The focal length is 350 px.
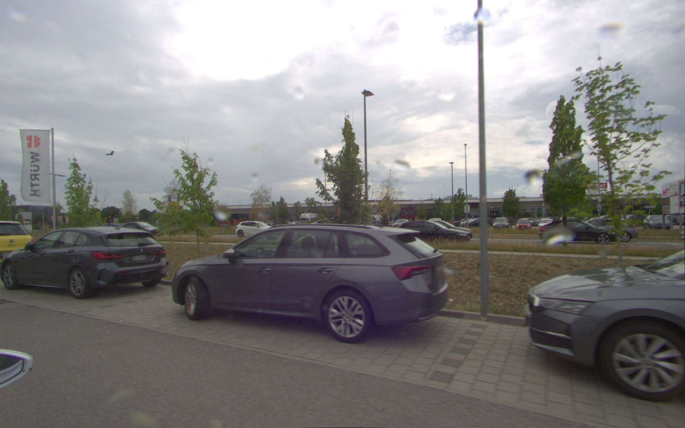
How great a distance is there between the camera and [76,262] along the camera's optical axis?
7273 millimetres

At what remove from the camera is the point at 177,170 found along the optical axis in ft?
45.4

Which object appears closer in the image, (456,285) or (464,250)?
(456,285)

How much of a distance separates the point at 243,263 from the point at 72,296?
192 inches

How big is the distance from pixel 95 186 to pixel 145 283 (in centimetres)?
1322

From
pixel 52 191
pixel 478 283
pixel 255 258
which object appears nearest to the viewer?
pixel 255 258

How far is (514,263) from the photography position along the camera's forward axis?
1229 centimetres

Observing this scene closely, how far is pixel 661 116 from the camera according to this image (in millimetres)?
7507

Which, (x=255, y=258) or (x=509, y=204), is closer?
(x=255, y=258)

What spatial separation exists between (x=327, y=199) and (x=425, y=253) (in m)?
7.23

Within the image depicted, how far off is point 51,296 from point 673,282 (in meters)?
10.0

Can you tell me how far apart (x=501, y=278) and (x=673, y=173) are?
5445mm

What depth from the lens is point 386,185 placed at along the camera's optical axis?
1656 inches

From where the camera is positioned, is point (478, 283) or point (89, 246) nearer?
point (89, 246)

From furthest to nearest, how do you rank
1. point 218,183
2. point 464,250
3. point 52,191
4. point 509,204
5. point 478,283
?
point 509,204 > point 52,191 > point 464,250 > point 218,183 > point 478,283

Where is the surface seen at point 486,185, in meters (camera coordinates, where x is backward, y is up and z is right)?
(-5.85, 0.57, 2.40)

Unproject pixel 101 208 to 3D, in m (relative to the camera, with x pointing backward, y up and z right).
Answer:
(-18.31, 0.60, -12.62)

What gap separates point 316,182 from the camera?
11197mm

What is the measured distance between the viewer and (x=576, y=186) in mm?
15253

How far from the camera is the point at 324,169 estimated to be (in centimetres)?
1121

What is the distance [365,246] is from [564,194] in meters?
14.1

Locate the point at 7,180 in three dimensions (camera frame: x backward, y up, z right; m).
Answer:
(-20.44, 2.26, -19.57)

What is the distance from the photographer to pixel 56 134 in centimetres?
1953
